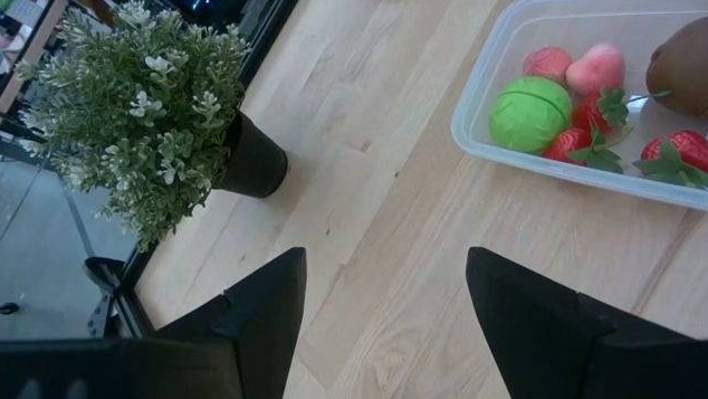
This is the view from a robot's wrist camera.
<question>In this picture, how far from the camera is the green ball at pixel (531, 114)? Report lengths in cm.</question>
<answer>The green ball at pixel (531, 114) sits about 22.8 centimetres away.</answer>
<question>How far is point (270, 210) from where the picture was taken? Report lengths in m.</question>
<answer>Maybe 0.401 metres.</answer>
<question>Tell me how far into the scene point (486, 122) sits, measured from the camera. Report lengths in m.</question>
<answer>The depth is 0.257 metres.</answer>
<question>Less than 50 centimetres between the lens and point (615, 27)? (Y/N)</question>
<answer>Y</answer>
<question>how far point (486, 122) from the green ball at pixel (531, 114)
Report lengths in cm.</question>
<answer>roughly 3.4 centimetres</answer>
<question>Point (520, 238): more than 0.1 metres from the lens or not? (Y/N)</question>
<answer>Y</answer>
